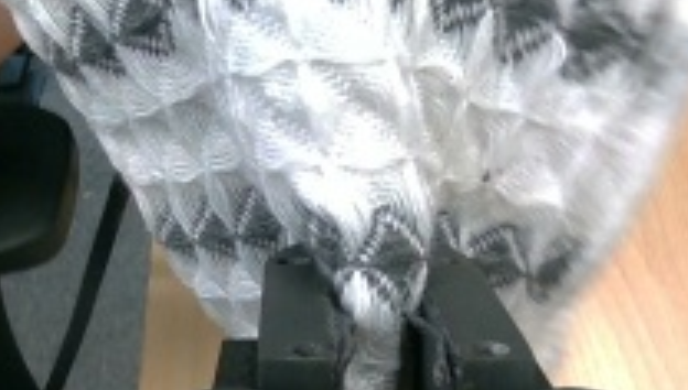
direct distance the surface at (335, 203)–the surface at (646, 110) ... 5.6 cm
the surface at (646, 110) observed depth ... 11.5 cm
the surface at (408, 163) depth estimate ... 9.0 cm
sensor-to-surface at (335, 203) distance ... 8.8 cm
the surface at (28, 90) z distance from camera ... 136.7 cm
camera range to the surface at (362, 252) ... 8.8 cm
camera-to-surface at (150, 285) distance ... 38.1 cm
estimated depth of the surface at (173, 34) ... 9.4 cm
